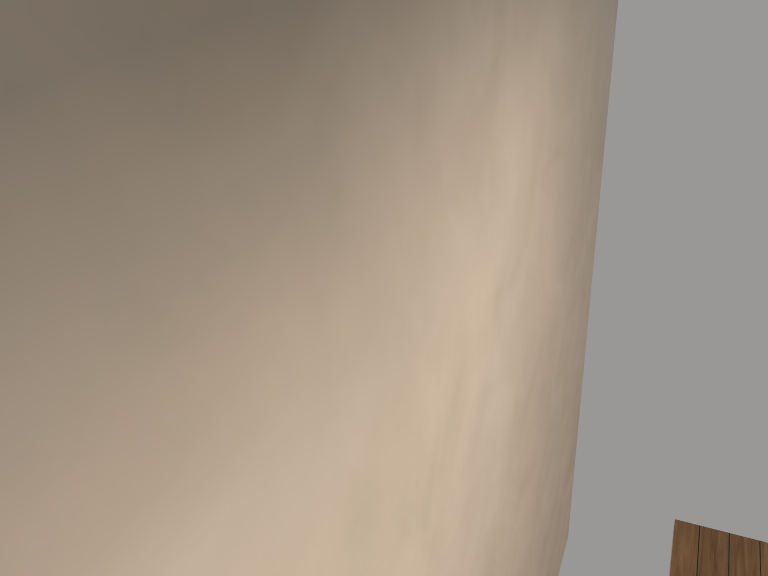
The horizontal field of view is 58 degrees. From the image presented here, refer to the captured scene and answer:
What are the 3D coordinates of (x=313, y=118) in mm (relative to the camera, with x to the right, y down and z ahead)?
(-59, -142, 581)

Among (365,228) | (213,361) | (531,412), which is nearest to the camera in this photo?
(213,361)

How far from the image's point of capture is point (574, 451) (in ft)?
10.632

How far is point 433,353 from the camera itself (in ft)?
3.238

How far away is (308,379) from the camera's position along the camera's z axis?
0.642 metres

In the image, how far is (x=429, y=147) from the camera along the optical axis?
848 millimetres

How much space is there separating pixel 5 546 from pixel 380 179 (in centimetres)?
48.3

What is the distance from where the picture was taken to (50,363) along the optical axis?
366mm

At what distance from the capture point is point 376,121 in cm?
69.6

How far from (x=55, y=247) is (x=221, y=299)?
0.501ft

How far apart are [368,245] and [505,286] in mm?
683

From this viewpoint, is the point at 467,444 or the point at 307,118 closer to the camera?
the point at 307,118

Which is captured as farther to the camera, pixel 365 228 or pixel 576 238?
pixel 576 238

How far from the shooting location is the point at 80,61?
1.167 ft

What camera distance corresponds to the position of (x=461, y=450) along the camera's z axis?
4.013 ft

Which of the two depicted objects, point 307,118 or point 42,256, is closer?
point 42,256

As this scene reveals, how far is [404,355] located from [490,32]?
494mm

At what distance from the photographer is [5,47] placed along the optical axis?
0.317 metres

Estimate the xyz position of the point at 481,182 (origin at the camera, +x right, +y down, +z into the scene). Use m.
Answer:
(0.152, -0.165, 1.086)

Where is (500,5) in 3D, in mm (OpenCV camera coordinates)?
(174, -422, 1039)

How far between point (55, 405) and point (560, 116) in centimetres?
146.6

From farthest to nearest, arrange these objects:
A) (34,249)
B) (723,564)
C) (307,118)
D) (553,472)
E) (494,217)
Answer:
(723,564) > (553,472) > (494,217) > (307,118) > (34,249)

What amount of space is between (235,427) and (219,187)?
7.42 inches
